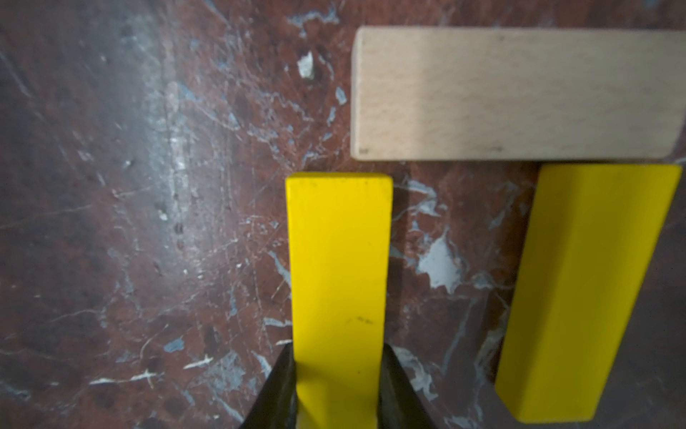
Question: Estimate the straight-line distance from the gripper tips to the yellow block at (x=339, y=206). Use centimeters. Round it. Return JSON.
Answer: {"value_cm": 6}

